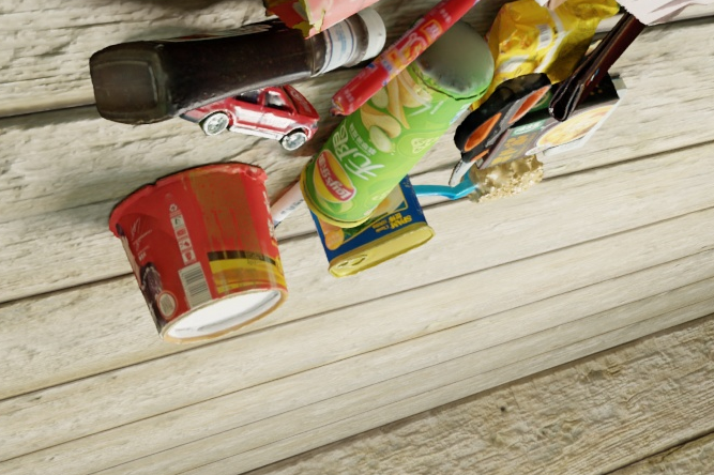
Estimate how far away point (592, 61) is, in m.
0.762
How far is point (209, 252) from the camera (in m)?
0.762
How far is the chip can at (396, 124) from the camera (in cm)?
76.0
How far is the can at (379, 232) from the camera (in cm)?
90.6
